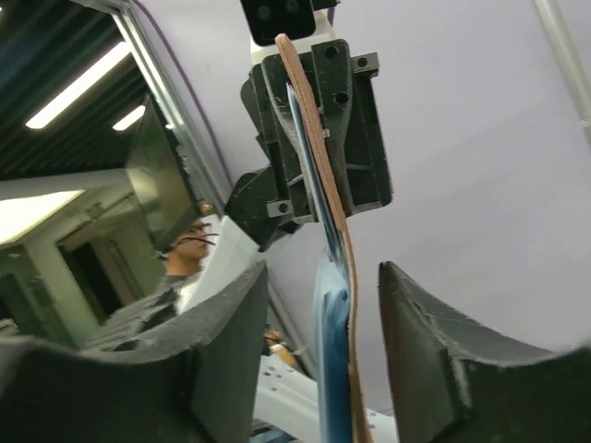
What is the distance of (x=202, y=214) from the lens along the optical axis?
62.2 cm

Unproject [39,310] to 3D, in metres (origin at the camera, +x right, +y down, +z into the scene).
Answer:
(-3.027, 1.059, 4.950)

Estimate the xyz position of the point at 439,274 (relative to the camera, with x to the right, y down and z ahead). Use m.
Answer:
(0.243, 0.090, 0.656)

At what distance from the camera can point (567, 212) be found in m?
0.560

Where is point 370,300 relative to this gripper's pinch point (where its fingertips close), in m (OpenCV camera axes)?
(0.127, 0.126, 0.565)

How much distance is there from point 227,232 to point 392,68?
0.396 meters

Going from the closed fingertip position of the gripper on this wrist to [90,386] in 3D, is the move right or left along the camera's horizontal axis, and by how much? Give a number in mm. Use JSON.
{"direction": "left", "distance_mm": 33}

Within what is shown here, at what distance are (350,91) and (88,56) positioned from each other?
312.8cm

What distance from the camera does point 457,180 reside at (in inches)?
24.07

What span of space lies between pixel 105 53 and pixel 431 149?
113.53 inches

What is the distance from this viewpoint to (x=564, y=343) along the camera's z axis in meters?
0.599

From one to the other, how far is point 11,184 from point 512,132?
4.502m

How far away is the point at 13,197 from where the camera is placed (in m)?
3.907

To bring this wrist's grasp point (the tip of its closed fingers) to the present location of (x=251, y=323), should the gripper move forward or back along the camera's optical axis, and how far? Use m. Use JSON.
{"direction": "back", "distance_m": 0.035}

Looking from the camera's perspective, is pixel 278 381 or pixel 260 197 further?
pixel 278 381

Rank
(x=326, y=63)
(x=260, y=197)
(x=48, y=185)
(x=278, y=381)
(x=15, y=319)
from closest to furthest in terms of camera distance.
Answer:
(x=326, y=63), (x=260, y=197), (x=278, y=381), (x=48, y=185), (x=15, y=319)

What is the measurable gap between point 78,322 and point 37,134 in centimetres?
261.0

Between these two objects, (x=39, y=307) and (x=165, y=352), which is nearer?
(x=165, y=352)

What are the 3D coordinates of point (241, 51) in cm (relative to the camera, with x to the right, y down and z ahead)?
(-9.3, -29.9, 70.8)

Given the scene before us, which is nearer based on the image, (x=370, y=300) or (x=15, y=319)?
(x=370, y=300)

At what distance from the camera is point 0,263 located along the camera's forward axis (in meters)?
4.987

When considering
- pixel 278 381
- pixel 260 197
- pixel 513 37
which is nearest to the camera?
pixel 260 197

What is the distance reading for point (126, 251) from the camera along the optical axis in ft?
16.292

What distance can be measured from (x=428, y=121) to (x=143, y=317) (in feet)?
1.736

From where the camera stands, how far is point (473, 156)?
0.595 meters

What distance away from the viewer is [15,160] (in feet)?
11.900

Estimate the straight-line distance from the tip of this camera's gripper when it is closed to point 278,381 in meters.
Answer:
0.353
